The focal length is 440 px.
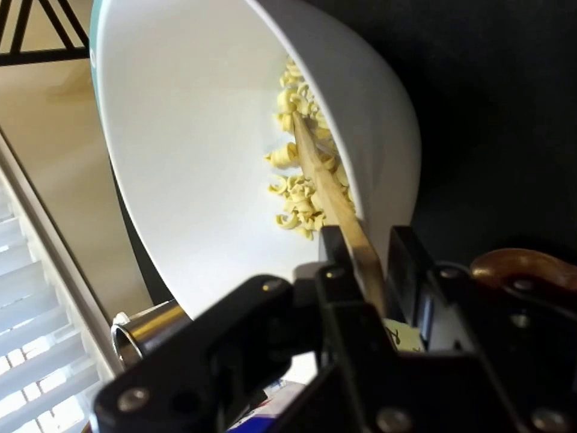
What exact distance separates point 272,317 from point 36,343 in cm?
101.0

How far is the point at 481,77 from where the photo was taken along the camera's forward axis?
0.942 feet

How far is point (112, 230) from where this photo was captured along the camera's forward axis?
3.642ft

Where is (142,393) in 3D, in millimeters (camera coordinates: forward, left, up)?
(85, 28, -34)

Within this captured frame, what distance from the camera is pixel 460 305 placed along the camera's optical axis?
0.350ft

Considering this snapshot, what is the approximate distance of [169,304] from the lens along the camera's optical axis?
0.673 meters

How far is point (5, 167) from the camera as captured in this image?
1071mm

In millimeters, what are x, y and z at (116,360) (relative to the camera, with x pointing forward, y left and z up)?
(907, 354, -296)

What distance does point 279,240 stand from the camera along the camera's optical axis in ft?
1.393

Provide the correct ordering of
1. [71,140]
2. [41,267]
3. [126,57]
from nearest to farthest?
[126,57], [41,267], [71,140]

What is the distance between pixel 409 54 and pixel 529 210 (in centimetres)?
13.6

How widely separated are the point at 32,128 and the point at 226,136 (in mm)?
1050

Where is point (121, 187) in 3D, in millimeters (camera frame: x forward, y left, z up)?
(405, 154, 26)

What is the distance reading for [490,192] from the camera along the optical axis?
0.305 meters

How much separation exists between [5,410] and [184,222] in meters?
0.729

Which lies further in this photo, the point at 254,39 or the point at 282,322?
the point at 254,39

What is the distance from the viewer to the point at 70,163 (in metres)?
1.200

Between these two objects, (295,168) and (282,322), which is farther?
(295,168)

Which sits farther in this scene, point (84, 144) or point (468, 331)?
point (84, 144)

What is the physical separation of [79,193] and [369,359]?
120.1 centimetres

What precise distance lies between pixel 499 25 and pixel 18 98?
1380 millimetres

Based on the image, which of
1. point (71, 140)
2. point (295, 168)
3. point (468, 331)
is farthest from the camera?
point (71, 140)

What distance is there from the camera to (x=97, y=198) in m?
1.154
